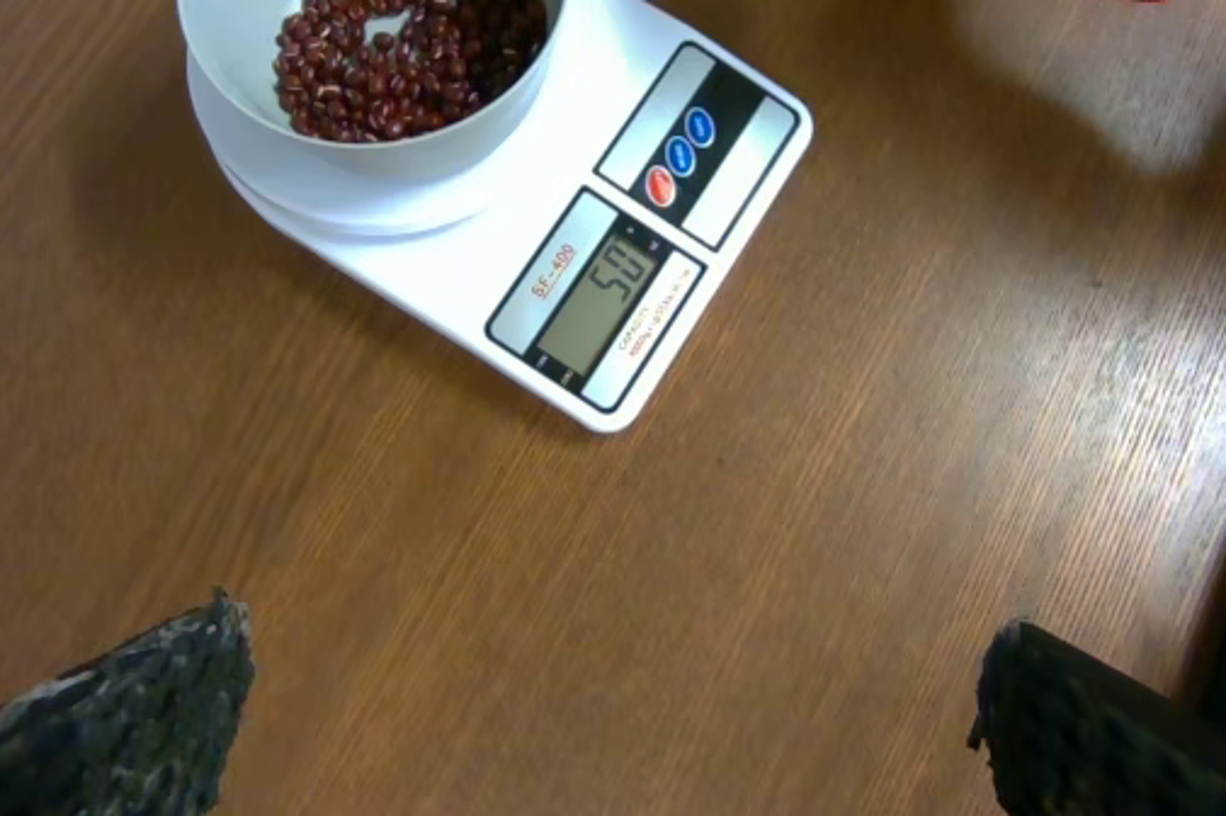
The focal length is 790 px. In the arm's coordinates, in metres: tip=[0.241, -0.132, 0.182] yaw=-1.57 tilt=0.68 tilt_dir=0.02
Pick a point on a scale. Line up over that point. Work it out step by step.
Scale: at (676, 185)
Where the gripper would land: (633, 596)
Gap right in the picture ≈ 0.015 m
Gap up in the picture ≈ 0.150 m
Picture right, in the arm's axes = (cos(yaw), sin(yaw)) = (cos(-1.57), sin(-1.57)) = (0.001, -1.000)
Picture up, in the arm's axes = (-sin(yaw), cos(yaw)) = (1.000, 0.001)
Move = gap right × picture right + gap up × picture up = 0.015 × (0.001, -1.000) + 0.150 × (1.000, 0.001) = (0.150, -0.015) m
Goal = tip + move = (0.241, -0.132) + (0.150, -0.015) = (0.391, -0.147) m
Length of the move = √(0.150² + (-0.015)²) = 0.151 m
Lined up to begin with (within 0.02 m)? 0.151 ≥ 0.02, so no
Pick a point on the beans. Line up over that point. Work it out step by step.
Beans: at (409, 40)
Where the gripper would land: (633, 596)
Gap right in the picture ≈ -0.080 m
Gap up in the picture ≈ 0.189 m
Picture right, in the arm's axes = (cos(yaw), sin(yaw)) = (cos(-1.57), sin(-1.57)) = (0.001, -1.000)
Picture up, in the arm's axes = (-sin(yaw), cos(yaw)) = (1.000, 0.001)
Move = gap right × picture right + gap up × picture up = -0.080 × (0.001, -1.000) + 0.189 × (1.000, 0.001) = (0.189, 0.080) m
Goal = tip + move = (0.241, -0.132) + (0.189, 0.080) = (0.430, -0.052) m
Length of the move = √(0.189² + 0.080²) = 0.205 m
Lined up to begin with (within 0.02 m)? 0.205 ≥ 0.02, so no
